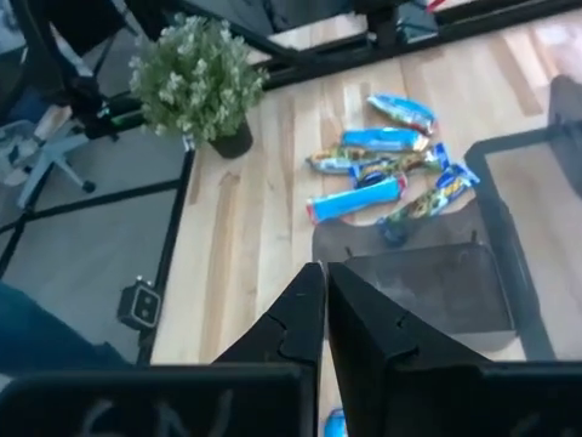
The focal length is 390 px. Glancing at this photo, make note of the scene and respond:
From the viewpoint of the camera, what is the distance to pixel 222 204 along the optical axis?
2.013ft

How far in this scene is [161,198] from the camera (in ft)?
6.31

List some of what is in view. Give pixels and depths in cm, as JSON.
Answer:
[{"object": "potted plant", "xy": [199, 73], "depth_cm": 49.7}]

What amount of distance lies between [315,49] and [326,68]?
58 mm

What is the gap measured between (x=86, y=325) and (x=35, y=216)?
0.92 m

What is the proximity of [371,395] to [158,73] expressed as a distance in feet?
1.76

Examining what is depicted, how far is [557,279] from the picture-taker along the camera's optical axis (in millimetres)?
400

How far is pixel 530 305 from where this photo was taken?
0.40m

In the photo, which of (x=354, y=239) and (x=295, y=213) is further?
(x=295, y=213)

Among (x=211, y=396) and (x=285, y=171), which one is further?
(x=285, y=171)

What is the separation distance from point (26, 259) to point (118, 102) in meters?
1.61

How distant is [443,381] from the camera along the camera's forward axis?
4.5cm

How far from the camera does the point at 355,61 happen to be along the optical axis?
0.68m

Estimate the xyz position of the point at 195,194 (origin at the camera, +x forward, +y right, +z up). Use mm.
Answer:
(646, -155, 39)

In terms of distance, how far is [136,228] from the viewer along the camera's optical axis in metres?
1.86

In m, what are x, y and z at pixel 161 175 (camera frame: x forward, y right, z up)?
(2.028, -0.662, 0.221)

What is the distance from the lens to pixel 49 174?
2.38 m

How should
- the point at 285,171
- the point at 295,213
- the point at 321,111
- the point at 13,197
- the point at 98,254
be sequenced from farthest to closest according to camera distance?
the point at 13,197 → the point at 98,254 → the point at 321,111 → the point at 285,171 → the point at 295,213
